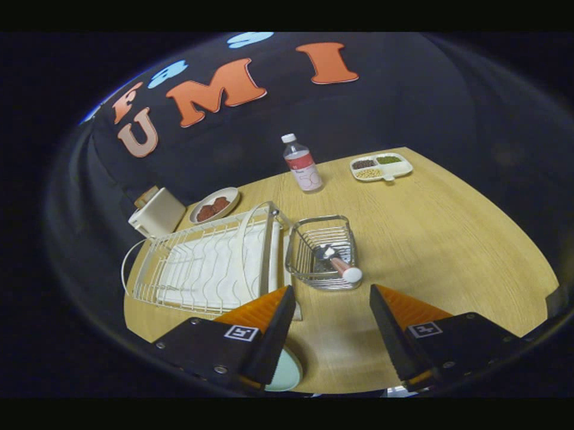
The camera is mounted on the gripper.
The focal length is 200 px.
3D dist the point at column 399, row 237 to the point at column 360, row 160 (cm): 35.0
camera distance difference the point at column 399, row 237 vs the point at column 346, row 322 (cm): 7.7
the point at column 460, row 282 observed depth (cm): 17.2
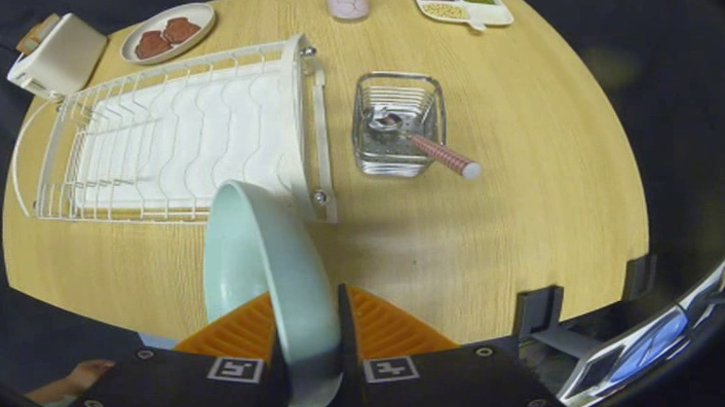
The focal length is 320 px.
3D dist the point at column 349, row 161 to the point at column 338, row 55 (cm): 18.6
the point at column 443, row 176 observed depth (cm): 35.7
